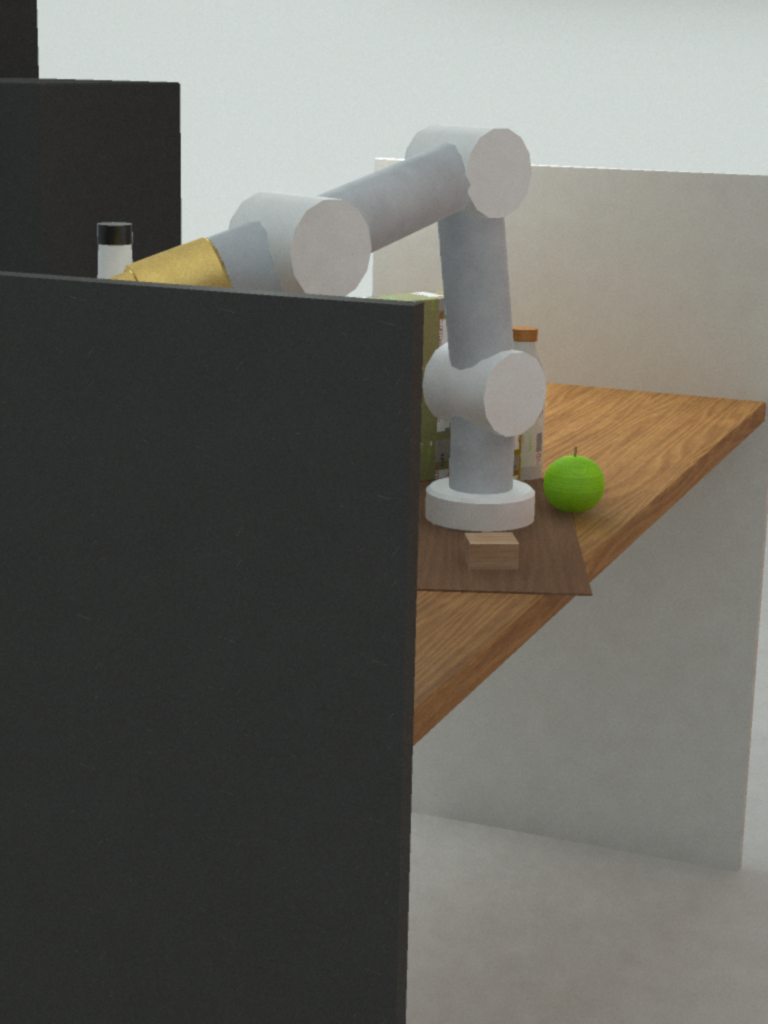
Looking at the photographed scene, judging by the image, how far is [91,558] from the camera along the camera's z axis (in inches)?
50.51

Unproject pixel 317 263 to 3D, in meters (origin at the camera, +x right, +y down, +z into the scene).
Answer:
(-0.053, -0.198, 1.430)

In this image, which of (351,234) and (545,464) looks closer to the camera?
(351,234)

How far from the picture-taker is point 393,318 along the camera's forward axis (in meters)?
1.153

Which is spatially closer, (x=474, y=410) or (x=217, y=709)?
(x=217, y=709)

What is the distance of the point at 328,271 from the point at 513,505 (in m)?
0.386

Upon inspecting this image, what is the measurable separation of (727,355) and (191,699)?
1376 millimetres

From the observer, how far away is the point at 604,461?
206.9 cm

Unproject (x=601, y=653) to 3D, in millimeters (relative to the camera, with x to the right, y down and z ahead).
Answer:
(319, 207, 2629)

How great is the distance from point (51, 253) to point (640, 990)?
6.303 ft

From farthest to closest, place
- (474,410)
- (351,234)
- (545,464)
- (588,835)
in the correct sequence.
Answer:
(588,835) → (545,464) → (474,410) → (351,234)

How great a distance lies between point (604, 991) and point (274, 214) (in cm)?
124.9

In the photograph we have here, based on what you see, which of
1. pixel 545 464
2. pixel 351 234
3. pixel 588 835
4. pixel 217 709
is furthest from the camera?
pixel 588 835

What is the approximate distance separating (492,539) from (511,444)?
15.7cm

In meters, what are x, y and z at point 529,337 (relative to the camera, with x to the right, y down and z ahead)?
(0.157, -0.188, 1.932)

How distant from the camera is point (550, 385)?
8.354ft

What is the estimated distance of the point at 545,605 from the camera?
5.074 ft

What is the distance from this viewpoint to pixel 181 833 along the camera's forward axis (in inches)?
51.42

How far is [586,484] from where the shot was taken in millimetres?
1792

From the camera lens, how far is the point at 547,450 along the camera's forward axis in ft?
6.958

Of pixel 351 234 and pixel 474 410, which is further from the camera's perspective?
pixel 474 410

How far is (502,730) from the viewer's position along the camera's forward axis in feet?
8.917

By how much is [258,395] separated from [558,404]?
1247 millimetres
